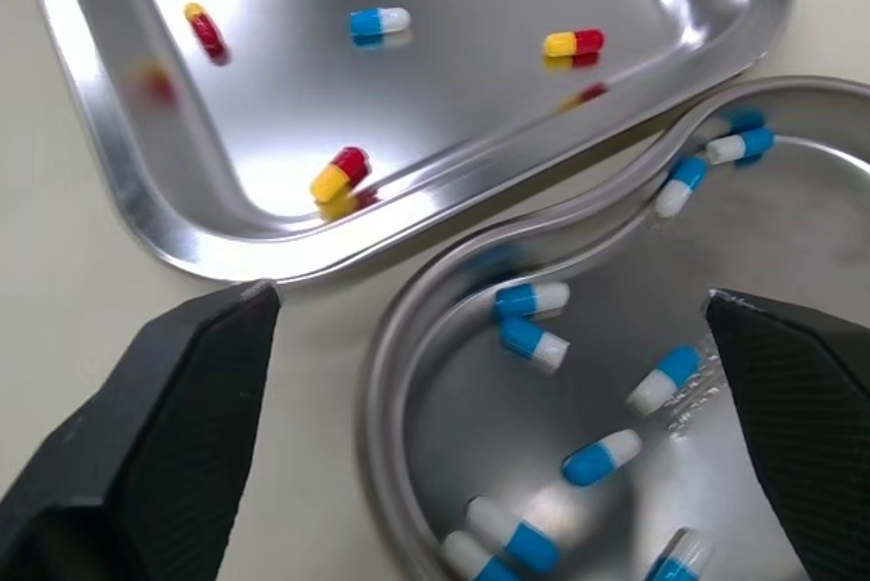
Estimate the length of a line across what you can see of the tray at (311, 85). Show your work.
Physical span ≈ 17.9 cm
Edges: (72, 85), (711, 85)
Span in the image = 711 - 72 = 639 px
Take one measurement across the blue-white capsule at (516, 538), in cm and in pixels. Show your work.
Physical span ≈ 2.3 cm
Edges: (467, 506), (555, 564)
Span in the image = √((555 - 467)² + (564 - 506)²) = 105 px
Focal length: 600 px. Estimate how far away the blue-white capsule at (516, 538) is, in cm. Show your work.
Depth = focal length · physical span / span in the image = 600 · 2.3 / 105 = 13.1 cm
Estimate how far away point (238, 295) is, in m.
0.09
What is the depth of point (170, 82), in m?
0.19
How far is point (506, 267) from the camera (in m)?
0.16
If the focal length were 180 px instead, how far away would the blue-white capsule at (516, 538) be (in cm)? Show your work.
Depth = focal length · physical span / span in the image = 180 · 2.3 / 105 = 3.9 cm
